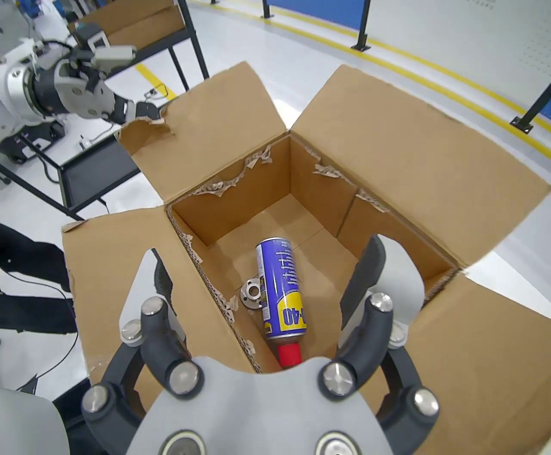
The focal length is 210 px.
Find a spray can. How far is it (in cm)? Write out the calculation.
Location: (280, 294)
Endpoints: (261, 306), (301, 298)
Apparent size = sqrt((301 - 261)**2 + (306 - 298)**2) = 41 px
Real size ~ 6.3 cm
Depth = focal length * real size / apparent size = 210 * 6.3 / 41 = 32.3 cm
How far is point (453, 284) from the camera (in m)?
0.212
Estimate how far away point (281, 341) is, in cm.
30.1
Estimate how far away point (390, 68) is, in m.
1.694
